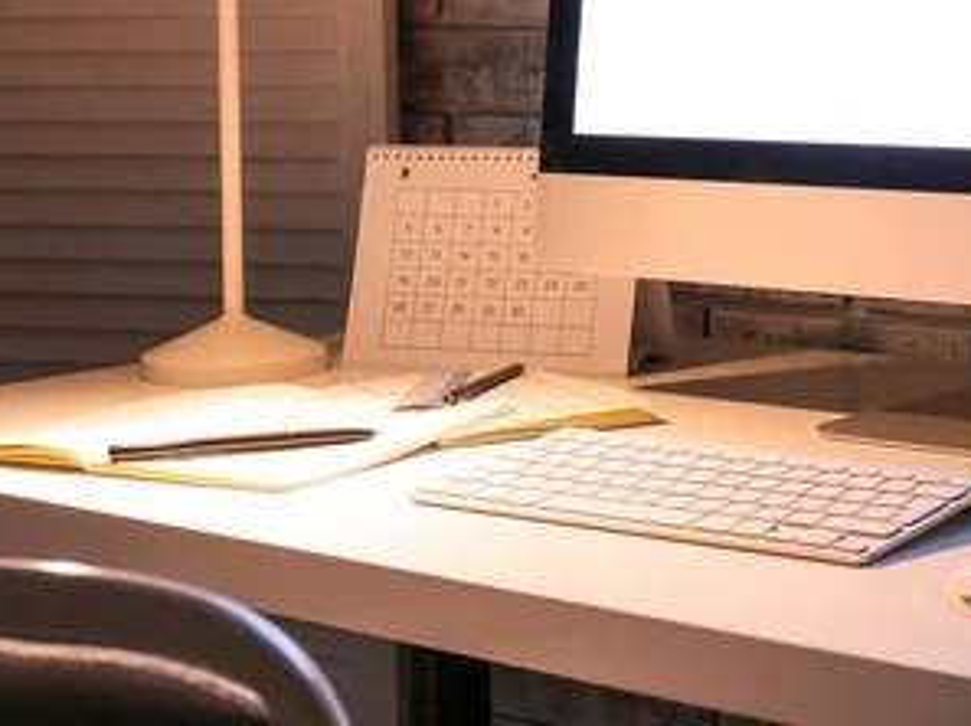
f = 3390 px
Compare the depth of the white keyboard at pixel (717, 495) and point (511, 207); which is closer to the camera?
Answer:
white keyboard at pixel (717, 495)
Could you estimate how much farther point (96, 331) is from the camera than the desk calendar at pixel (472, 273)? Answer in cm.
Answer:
33
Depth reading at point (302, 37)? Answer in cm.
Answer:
207
